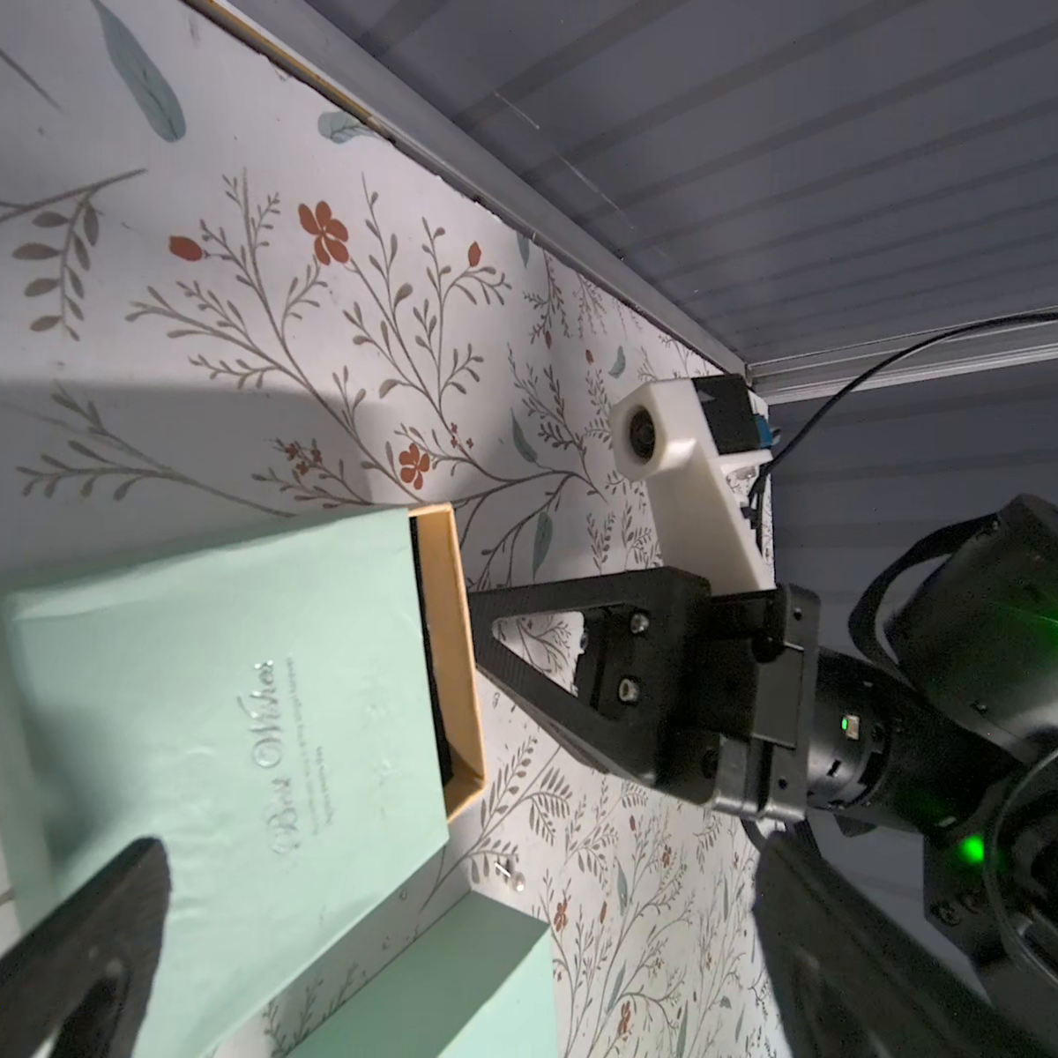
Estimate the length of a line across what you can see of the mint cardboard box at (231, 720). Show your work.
Real size ≈ 9.1 cm
Opposite edges: (198, 540), (282, 988)
Size in the image = √((282 - 198)² + (988 - 540)²) = 456 px
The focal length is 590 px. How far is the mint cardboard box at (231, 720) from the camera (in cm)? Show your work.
Depth = focal length · real size / size in the image = 590 · 9.1 / 456 = 11.8 cm
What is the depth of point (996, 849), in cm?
19.2
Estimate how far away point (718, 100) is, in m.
0.268
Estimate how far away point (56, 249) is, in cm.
13.0
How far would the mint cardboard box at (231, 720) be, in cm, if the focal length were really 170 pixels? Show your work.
Depth = focal length · real size / size in the image = 170 · 9.1 / 456 = 3.4 cm
